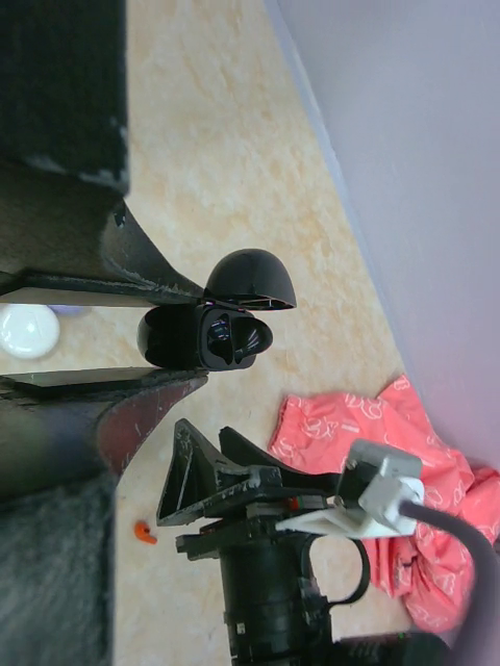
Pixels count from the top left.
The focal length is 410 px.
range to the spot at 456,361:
677 mm
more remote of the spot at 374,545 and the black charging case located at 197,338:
the spot at 374,545
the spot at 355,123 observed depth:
598 mm
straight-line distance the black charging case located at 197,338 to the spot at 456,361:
665 mm
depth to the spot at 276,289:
123 mm
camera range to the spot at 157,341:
128 mm
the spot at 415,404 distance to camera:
699 mm
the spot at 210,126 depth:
494 mm
